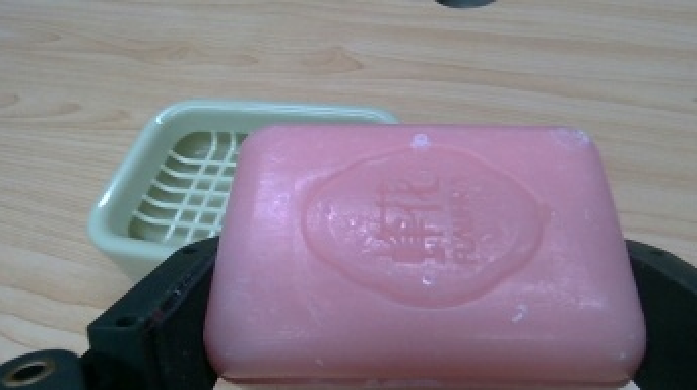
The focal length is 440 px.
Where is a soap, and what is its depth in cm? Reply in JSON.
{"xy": [423, 269], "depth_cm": 7.2}
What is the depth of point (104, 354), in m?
0.06
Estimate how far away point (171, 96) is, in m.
0.26
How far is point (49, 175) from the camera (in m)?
0.24
